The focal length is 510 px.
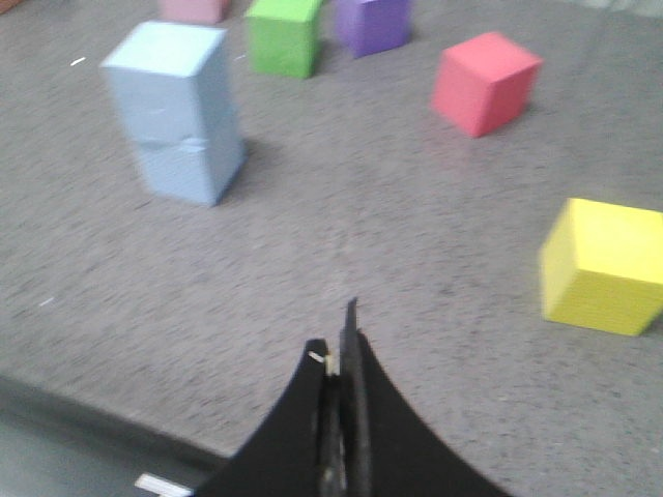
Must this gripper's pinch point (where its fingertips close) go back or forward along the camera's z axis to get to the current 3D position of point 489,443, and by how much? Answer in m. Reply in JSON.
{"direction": "forward", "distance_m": 0.181}

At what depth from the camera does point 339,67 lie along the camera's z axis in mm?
551

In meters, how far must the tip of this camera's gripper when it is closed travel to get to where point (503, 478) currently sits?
0.219

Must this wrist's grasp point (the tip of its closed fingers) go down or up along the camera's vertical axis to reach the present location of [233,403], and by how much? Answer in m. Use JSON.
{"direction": "down", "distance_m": 0.069}

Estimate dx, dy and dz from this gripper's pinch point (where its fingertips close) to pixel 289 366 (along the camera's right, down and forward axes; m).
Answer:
(-0.028, 0.051, 0.211)

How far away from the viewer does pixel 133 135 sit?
378 mm

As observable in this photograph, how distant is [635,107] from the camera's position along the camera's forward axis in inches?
20.36

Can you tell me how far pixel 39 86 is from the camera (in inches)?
20.39

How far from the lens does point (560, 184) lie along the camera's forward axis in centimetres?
44.2

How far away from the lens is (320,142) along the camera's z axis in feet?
1.547

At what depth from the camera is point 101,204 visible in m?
0.415

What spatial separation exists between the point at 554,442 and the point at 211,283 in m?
0.242

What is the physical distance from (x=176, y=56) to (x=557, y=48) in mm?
448

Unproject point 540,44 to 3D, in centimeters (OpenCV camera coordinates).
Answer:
(24.4, -22.2, 59.3)

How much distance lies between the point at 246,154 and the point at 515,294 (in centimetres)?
25.5

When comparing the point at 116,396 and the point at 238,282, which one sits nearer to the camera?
the point at 116,396

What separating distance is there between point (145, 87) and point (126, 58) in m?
0.022

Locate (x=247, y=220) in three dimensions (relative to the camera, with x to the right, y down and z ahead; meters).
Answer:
(-0.065, -0.013, 0.407)

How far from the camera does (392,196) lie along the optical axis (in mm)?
429

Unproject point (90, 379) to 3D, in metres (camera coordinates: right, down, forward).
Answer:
(-0.147, 0.089, 0.319)

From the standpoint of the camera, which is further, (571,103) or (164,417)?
(571,103)

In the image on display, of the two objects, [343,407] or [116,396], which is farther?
[116,396]

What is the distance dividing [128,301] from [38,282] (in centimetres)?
6.9

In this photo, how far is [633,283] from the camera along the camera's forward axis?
30.7 centimetres

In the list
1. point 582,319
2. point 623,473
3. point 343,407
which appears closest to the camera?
point 343,407

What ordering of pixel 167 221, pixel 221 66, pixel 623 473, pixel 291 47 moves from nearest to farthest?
pixel 623 473 → pixel 221 66 → pixel 167 221 → pixel 291 47

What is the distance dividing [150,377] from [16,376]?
0.273ft
